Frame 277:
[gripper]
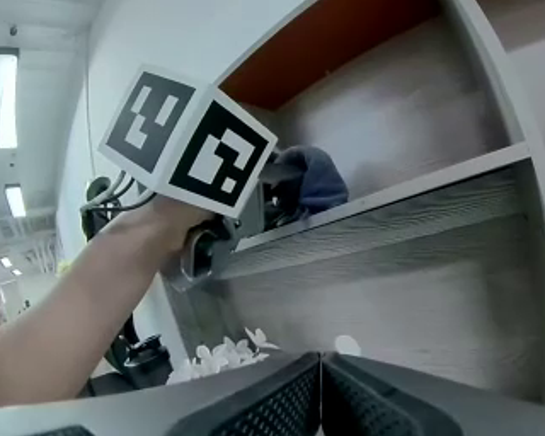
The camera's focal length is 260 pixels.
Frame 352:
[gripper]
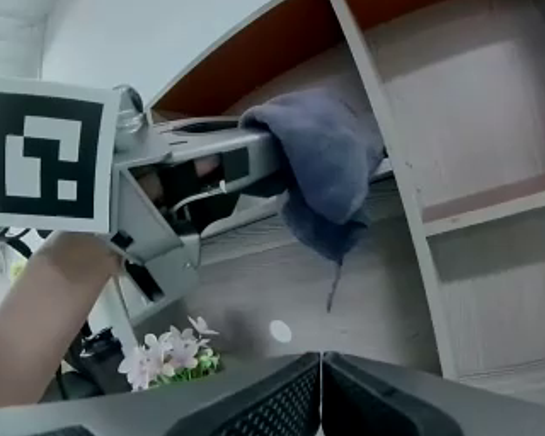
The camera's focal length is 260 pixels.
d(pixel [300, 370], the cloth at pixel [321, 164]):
11.5 centimeters
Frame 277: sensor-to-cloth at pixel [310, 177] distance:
26.5 centimeters
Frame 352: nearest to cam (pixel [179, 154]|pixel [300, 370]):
pixel [300, 370]
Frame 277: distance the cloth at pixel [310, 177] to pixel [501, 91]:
19.1 centimeters
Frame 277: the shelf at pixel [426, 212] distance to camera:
27.2 centimeters
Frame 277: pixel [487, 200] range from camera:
22.2 centimeters
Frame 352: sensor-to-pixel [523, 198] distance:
14.4 centimeters
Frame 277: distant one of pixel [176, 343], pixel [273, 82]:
pixel [176, 343]
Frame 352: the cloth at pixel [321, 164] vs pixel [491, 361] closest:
the cloth at pixel [321, 164]
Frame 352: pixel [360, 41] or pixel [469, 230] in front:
pixel [360, 41]
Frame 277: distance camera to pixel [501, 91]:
13.7 centimeters
